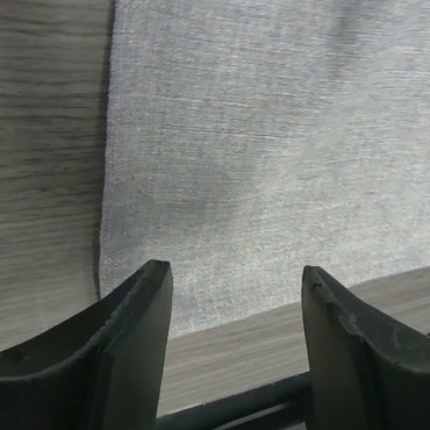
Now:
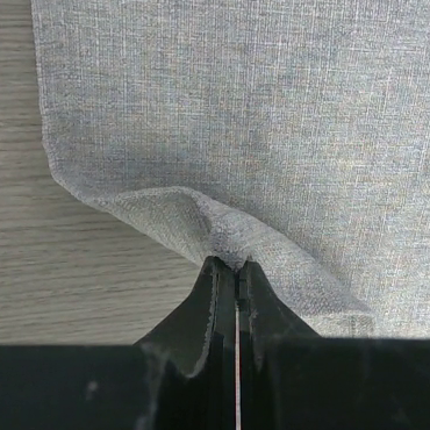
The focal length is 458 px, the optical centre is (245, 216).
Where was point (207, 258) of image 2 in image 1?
on the gripper
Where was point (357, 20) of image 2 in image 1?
out of view
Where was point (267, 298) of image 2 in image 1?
on the gripper
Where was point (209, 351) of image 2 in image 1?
on the gripper
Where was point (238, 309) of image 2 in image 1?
on the gripper
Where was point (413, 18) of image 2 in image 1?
out of view
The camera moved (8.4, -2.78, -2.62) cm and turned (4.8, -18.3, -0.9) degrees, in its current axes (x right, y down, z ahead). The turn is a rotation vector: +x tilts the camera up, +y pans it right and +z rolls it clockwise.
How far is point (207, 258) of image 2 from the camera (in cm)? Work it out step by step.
Match in image 1: it moves with the camera, so can't triangulate
Estimated depth ≈ 14.8 cm
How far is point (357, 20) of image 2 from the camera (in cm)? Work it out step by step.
Match in image 1: out of view, so can't triangulate
Estimated depth ≈ 15.7 cm
